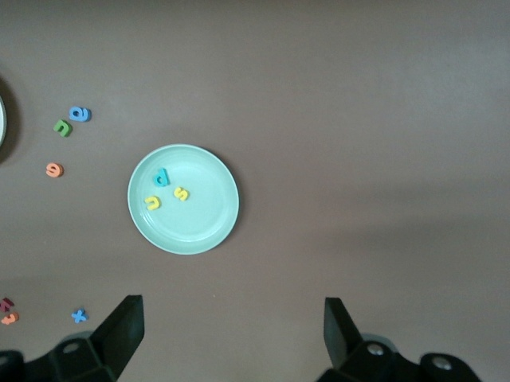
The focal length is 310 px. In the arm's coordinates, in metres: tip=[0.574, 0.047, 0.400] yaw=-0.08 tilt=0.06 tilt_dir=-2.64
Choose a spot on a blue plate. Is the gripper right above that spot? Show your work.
Blue plate: at (192, 226)
Where the gripper would land: (260, 192)
Offset right in the image: about -0.125 m
Offset up in the image: about -0.063 m
Image right, in the arm's axes = (cos(yaw), sin(yaw)) = (cos(-0.08), sin(-0.08)) = (0.997, -0.080)
Image up, in the arm's axes = (-sin(yaw), cos(yaw)) = (0.080, 0.997)
Move = offset right * image right + offset up * image up = -0.125 * (0.997, -0.080) + (-0.063) * (0.080, 0.997) = (-0.130, -0.053) m
New position = tip + move = (0.574, 0.047) + (-0.130, -0.053) = (0.444, -0.006) m
Distance to move = sqrt((-0.130)^2 + (-0.053)^2) = 0.140 m
Lined up (within 0.02 m)? 0.140 >= 0.02, so no
